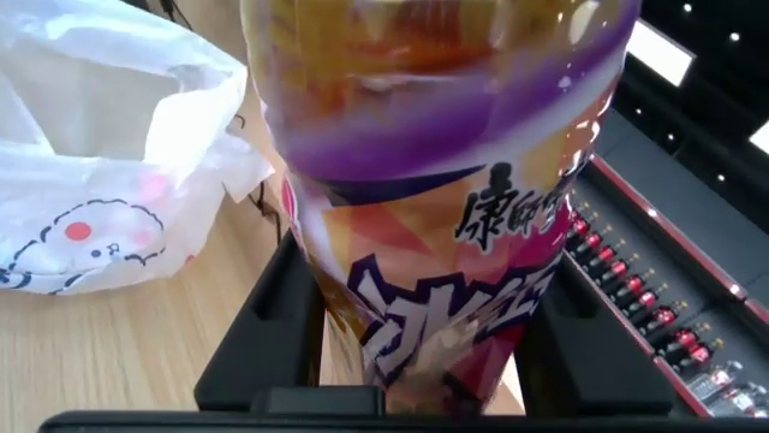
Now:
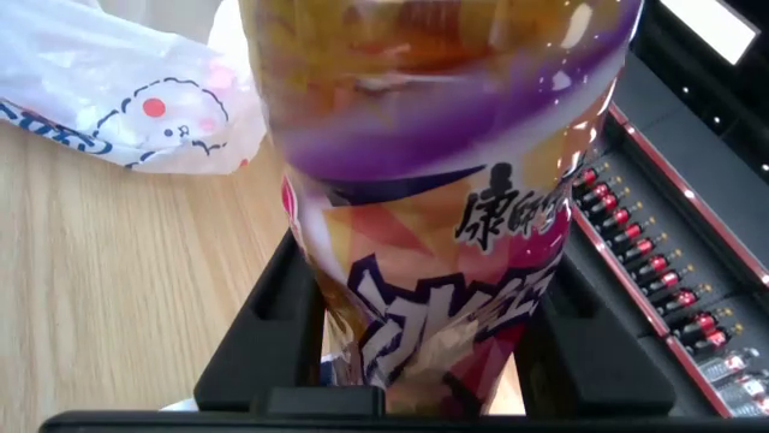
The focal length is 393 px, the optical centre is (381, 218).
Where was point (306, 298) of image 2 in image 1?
on the gripper
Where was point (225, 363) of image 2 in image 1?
on the gripper
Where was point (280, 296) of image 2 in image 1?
on the gripper
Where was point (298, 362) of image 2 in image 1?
on the gripper
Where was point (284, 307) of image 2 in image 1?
on the gripper
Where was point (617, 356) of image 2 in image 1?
on the gripper
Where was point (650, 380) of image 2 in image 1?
on the gripper
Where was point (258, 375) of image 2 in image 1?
on the gripper
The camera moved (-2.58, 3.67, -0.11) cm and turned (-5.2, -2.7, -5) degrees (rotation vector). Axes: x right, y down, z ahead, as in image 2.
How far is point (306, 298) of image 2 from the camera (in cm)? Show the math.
In image 1: it moves with the camera, so can't triangulate
Depth ≈ 8.5 cm
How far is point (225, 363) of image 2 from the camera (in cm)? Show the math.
In image 1: it moves with the camera, so can't triangulate
Depth ≈ 7.1 cm
